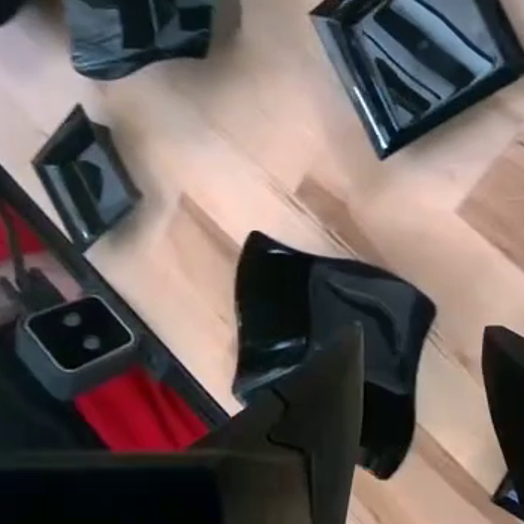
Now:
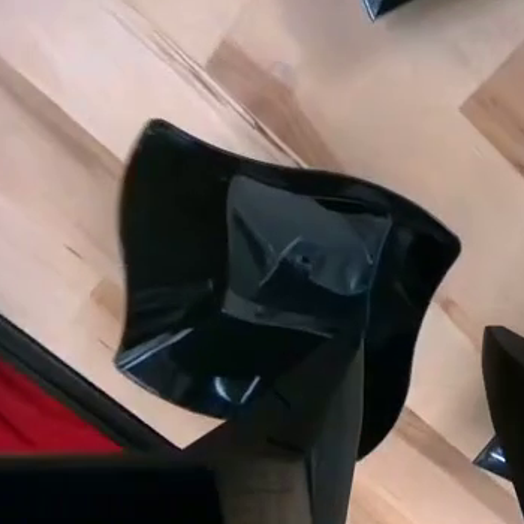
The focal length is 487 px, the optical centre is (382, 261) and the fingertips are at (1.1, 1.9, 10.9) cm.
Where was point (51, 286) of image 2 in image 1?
[205, 340]
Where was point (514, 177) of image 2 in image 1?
[501, 258]
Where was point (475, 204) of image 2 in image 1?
[476, 279]
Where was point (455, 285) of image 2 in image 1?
[469, 343]
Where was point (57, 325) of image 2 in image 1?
[207, 368]
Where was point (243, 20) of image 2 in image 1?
[316, 163]
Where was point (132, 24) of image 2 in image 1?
[254, 173]
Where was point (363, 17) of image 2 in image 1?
[375, 158]
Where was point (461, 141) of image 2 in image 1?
[458, 234]
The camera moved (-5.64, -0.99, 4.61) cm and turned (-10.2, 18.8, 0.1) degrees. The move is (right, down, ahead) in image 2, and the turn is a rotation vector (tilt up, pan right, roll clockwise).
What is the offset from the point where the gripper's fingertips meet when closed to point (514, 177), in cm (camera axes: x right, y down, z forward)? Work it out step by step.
Same point in image 1: (501, 258)
Lens distortion: small
Corrected for the turn = (501, 258) rotated by (10.2, -18.8, -0.1) degrees = (339, 171)
Parallax in x = 339 - 514 = -175 px
Pixels from centre = 339 - 382 = -43 px
Depth = (focal length · move right - pixels from centre · move ahead) / parallax = (487 · (-5.64) - (-43) · 4.61) / (-175) = (-2746.68 - (-198.23)) / (-175) = -2548.45 / (-175) = 14.6 cm
Right of the camera = (x - centre x) · depth / focal length = (514 - 382) · 14.6 / 487 = 4.0 cm
Down from the camera = (y - centre y) · depth / focal length = (177 - 261) · 14.6 / 487 = -2.5 cm
Offset = (right, down, depth) - fingertips = (4.0, -2.5, 14.6) - (1.1, 1.9, 10.9) = (2.9, -4.4, 3.7) cm
Would the fingertips close on that exact spot? no
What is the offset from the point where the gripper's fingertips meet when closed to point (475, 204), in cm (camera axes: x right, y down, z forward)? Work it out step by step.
Same point in image 1: (476, 279)
Lens distortion: small
Corrected for the turn = (476, 279) rotated by (10.2, -18.8, -0.1) degrees = (314, 191)
Parallax in x = 314 - 475 = -161 px
Pixels from centre = 314 - 382 = -68 px
Depth = (focal length · move right - pixels from centre · move ahead) / parallax = (487 · (-5.64) - (-68) · 4.61) / (-161) = (-2746.68 - (-313.48)) / (-161) = -2433.2 / (-161) = 15.1 cm
Right of the camera = (x - centre x) · depth / focal length = (475 - 382) · 15.1 / 487 = 2.9 cm
Down from the camera = (y - centre y) · depth / focal length = (204 - 261) · 15.1 / 487 = -1.8 cm
Offset = (right, down, depth) - fingertips = (2.9, -1.8, 15.1) - (1.1, 1.9, 10.9) = (1.8, -3.7, 4.2) cm
Would the fingertips close on that exact spot? no
